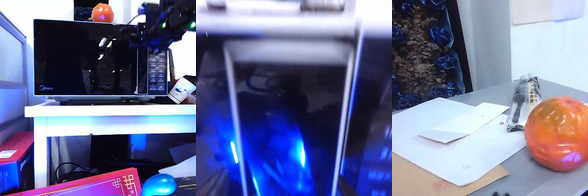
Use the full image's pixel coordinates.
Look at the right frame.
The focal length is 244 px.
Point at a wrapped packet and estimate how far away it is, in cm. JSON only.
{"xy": [523, 101], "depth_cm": 42.5}
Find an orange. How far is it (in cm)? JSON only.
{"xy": [561, 133], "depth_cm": 23.1}
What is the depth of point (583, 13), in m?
0.776
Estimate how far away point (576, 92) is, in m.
0.493
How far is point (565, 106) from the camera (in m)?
0.243
